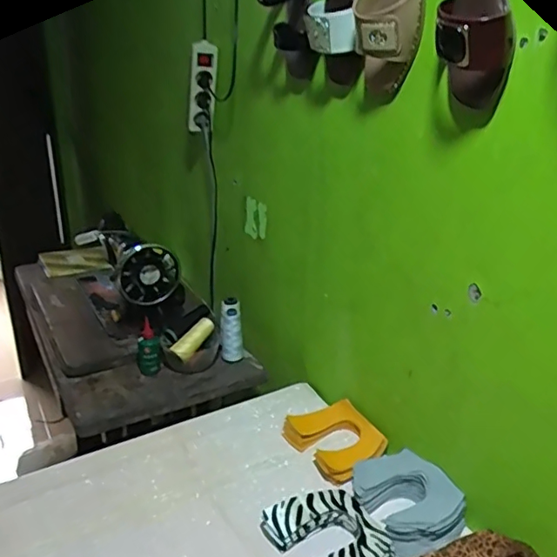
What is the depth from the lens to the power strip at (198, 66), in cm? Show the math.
Opposite edges: (204, 39), (199, 132)
True span parallel to the image plane ≈ 19.1 cm
Span in pixels = √((204 - 199)² + (132 - 39)²) = 93 px
Focal length ≈ 550 px
Distance from the camera = focal length · true span / span in pixels = 550 · 19.1 / 93 = 113.0 cm
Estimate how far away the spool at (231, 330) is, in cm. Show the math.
Opposite edges: (229, 297), (233, 363)
True span parallel to the image plane ≈ 14.1 cm
Span in pixels = √((233 - 229)² + (363 - 297)²) = 66 px
Distance from the camera = focal length · true span / span in pixels = 550 · 14.1 / 66 = 117.5 cm
